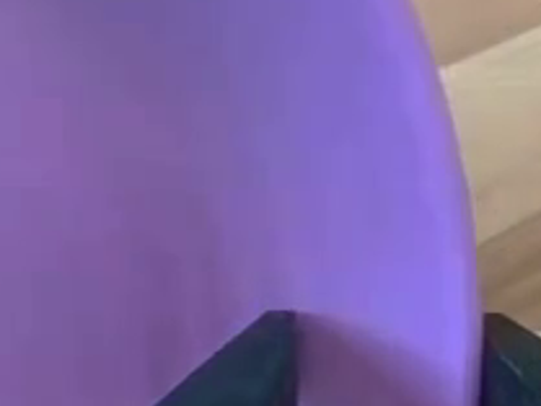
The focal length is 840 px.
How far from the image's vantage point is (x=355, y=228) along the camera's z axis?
9.7 cm

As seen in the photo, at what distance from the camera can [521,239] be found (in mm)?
125

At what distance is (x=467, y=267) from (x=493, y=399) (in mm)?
15

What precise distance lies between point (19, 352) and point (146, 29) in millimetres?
43

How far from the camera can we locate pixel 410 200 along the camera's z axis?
0.305 ft

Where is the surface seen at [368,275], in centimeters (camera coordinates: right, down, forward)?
(1.2, 0.8, 9.7)

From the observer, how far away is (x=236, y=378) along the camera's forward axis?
0.082 meters

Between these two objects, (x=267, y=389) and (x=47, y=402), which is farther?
(x=47, y=402)

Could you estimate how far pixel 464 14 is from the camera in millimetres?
116

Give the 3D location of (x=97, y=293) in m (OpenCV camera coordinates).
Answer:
(-0.022, 0.011, 0.107)

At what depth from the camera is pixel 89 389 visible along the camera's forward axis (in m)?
0.109

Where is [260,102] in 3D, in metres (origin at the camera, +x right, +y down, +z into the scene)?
(-0.001, -0.012, 0.098)

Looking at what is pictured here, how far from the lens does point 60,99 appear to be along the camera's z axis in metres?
0.102

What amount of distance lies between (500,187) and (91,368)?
0.207 ft

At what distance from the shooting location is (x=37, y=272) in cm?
10.6

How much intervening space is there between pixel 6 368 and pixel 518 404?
6.3 cm

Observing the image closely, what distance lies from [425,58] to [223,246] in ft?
0.112

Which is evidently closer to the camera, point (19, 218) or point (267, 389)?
point (267, 389)

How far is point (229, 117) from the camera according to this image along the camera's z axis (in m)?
0.101

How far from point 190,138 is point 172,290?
0.020 m
